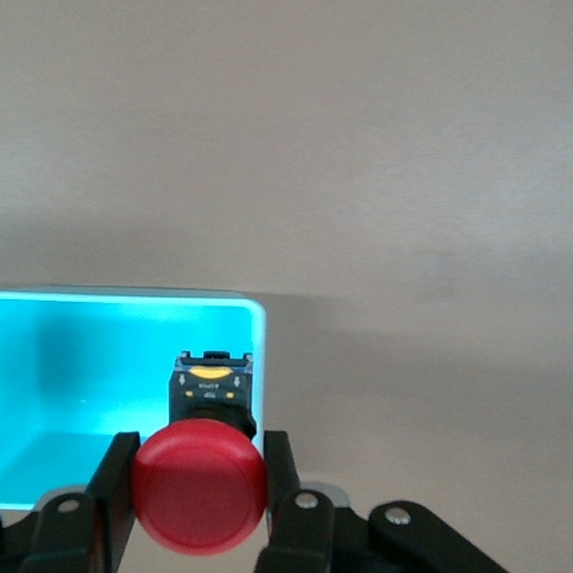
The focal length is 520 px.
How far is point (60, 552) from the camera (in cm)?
9.3
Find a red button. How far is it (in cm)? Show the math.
Position in the image: (198, 472)
Endpoints: (198, 419), (198, 555)
Apparent size = 555 - 419 = 136 px
Real size ≈ 3.7 cm
Depth = focal length * real size / apparent size = 520 * 3.7 / 136 = 14.1 cm
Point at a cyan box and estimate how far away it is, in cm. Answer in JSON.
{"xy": [63, 367], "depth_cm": 31.5}
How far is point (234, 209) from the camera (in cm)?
30.2
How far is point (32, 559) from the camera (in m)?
0.091
